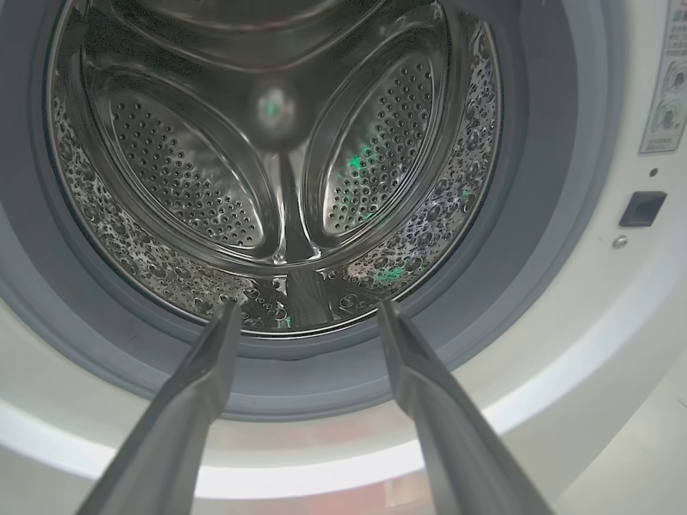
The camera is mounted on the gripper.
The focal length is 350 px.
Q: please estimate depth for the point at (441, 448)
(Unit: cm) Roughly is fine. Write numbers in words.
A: Seven centimetres
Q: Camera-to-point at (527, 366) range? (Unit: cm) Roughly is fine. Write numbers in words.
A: Twenty-seven centimetres
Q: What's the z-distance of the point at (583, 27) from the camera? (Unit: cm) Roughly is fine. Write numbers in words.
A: Fourteen centimetres
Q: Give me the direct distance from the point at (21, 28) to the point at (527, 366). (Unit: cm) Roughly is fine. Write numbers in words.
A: Thirty-four centimetres
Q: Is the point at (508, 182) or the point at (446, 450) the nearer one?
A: The point at (446, 450)
